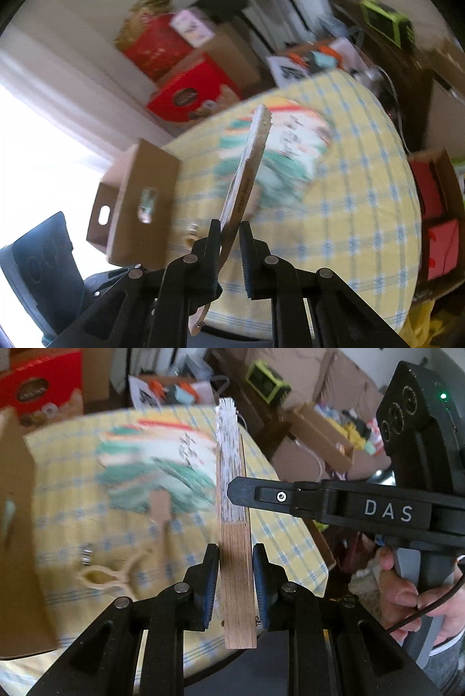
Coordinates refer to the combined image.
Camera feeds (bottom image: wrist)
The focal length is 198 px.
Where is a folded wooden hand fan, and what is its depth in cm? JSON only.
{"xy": [235, 517], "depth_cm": 12.7}
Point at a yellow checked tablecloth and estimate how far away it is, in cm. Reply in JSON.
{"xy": [278, 550], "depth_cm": 27.1}
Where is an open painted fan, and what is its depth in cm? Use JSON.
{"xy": [160, 463], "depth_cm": 26.9}
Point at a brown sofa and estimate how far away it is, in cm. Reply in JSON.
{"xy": [300, 357], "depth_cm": 76.8}
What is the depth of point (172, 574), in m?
0.20
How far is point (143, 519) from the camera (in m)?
0.22
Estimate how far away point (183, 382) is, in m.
0.67
